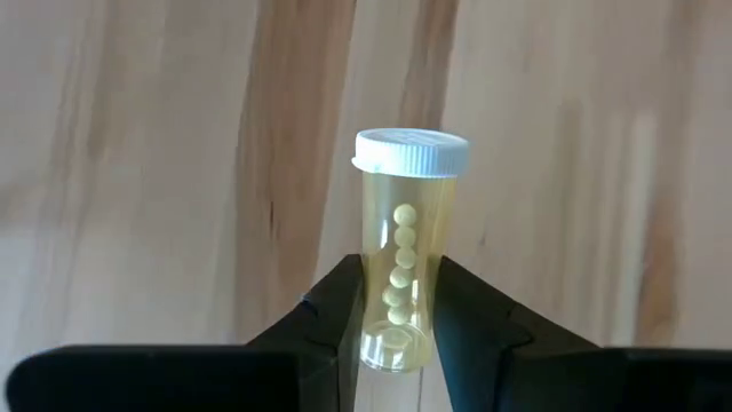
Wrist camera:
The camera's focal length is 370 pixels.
range to the yellow bottle at (403, 252)	9.7 centimetres.
depth separation the surface at (396, 218) to the surface at (57, 119)	6.9 centimetres.
point-to-point distance the surface at (690, 295)–the yellow bottle at (403, 252)	12.8 centimetres.
the surface at (267, 319) / the surface at (304, 193) distance	5.5 centimetres.
